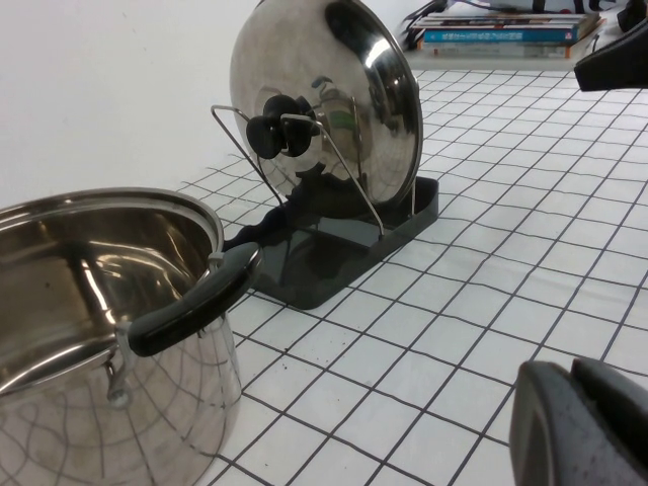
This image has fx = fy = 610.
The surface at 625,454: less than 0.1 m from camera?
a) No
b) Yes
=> b
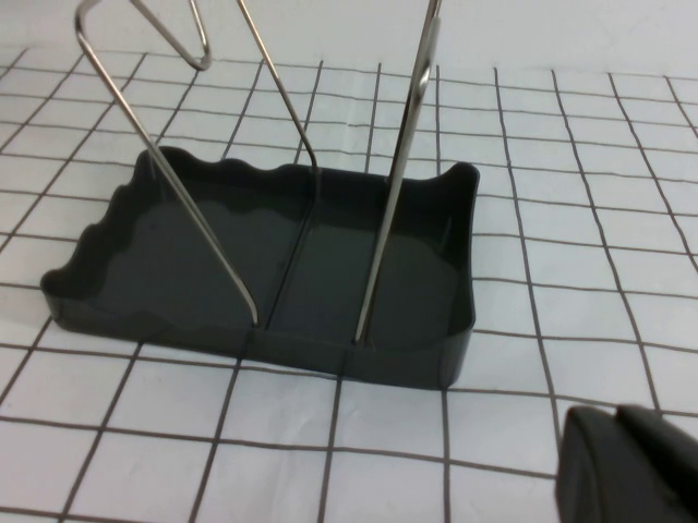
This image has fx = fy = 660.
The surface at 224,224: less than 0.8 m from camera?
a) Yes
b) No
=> a
